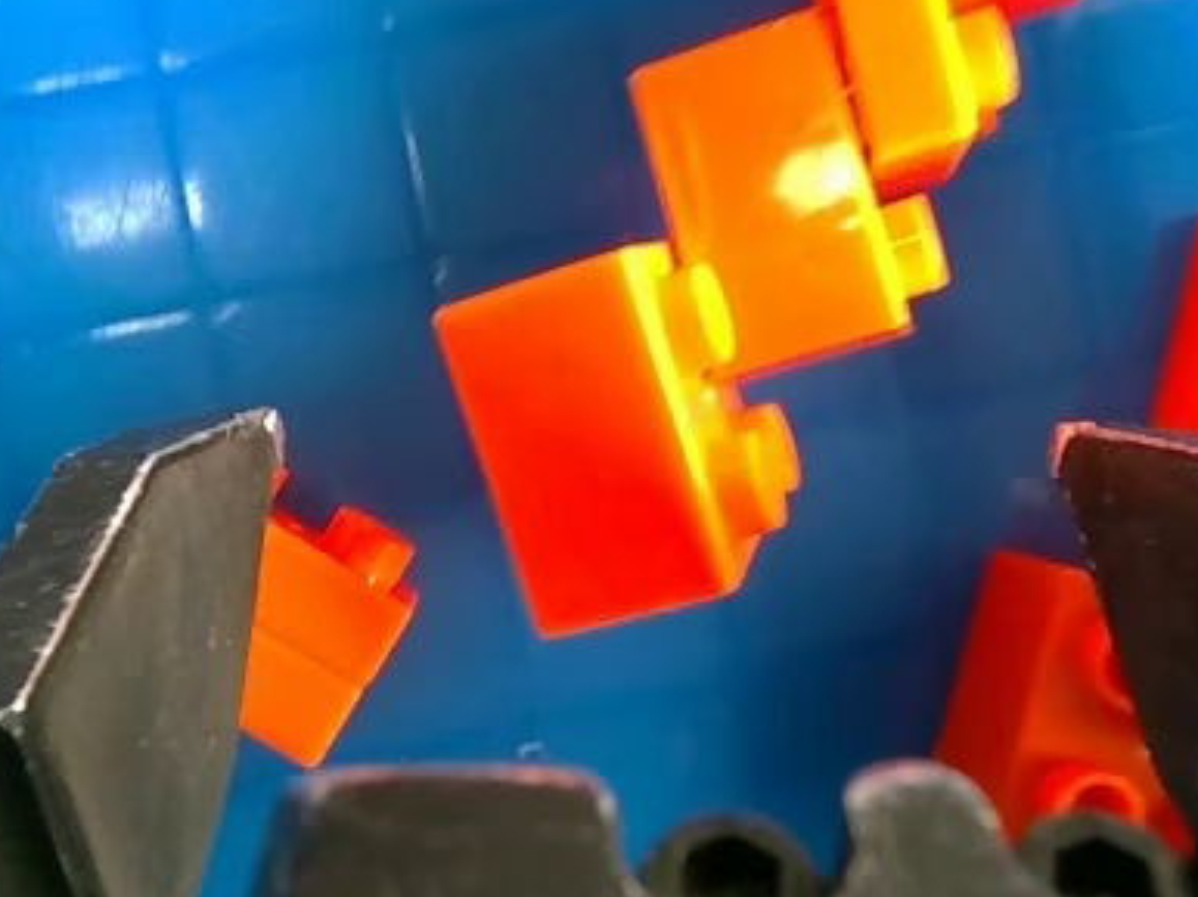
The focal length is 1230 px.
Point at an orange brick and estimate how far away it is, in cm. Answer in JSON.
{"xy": [746, 125], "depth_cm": 11.4}
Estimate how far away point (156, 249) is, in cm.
13.6
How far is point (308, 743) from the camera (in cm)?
12.0
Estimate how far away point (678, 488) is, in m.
0.108
